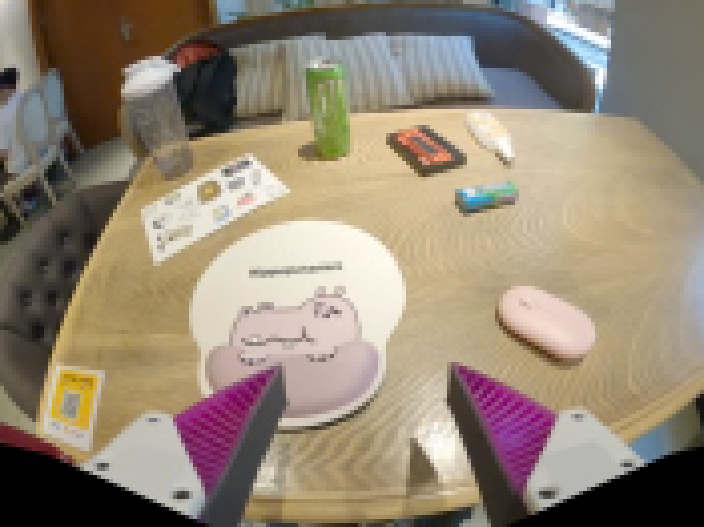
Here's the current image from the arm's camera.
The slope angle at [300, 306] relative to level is 2°.
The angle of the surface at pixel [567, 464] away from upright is 47°.
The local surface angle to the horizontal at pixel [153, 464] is 41°.
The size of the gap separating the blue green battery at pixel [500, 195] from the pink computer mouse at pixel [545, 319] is 13.1 cm.
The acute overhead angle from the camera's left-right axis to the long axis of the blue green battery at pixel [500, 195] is 7°.
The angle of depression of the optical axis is 48°.
